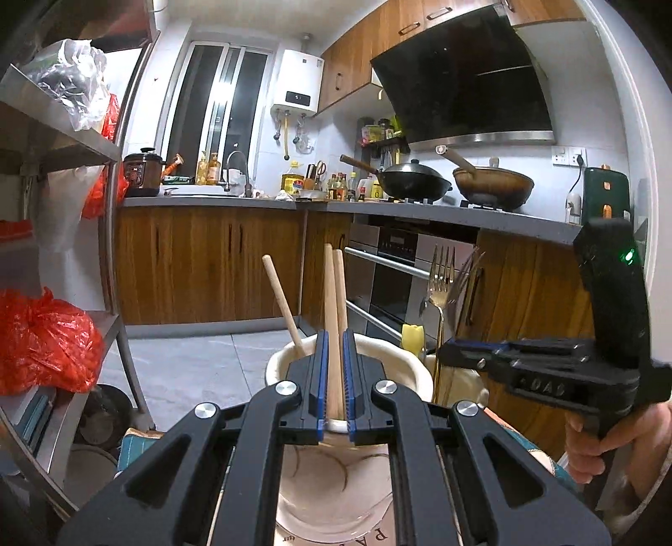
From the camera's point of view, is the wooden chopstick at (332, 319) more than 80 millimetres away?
yes

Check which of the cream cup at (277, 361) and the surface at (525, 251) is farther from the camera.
surface at (525, 251)

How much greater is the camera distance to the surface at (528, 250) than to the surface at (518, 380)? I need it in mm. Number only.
337

